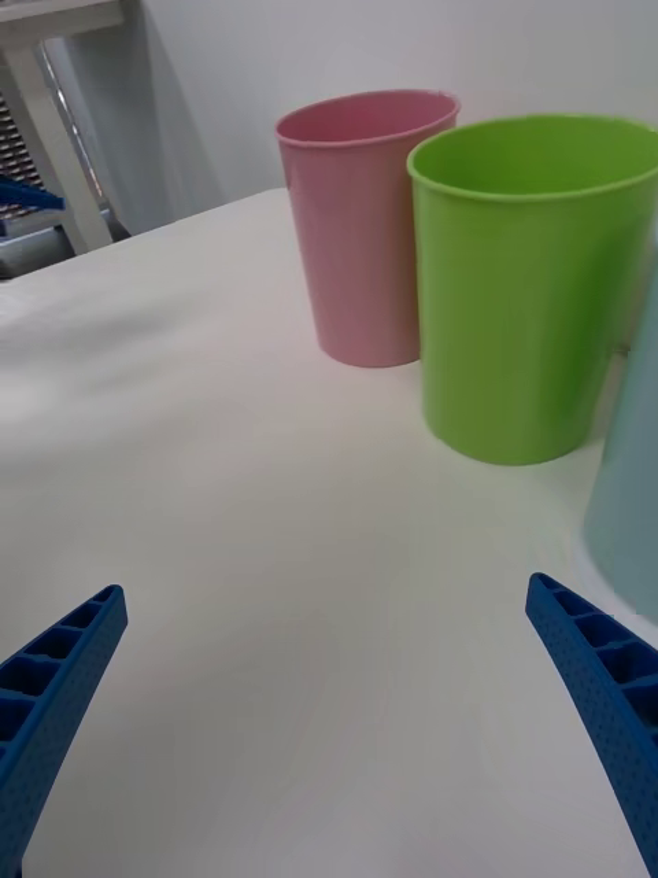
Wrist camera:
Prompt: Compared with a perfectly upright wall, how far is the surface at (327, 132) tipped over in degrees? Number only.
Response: 4

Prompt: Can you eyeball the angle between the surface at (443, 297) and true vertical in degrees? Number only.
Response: 3

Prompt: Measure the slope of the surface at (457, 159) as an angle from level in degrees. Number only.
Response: 85

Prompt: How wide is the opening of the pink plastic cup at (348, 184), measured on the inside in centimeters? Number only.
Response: 15.8

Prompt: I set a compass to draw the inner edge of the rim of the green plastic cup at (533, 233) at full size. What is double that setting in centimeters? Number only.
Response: 15.7

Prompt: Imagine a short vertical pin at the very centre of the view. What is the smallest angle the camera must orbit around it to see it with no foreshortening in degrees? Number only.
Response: 43

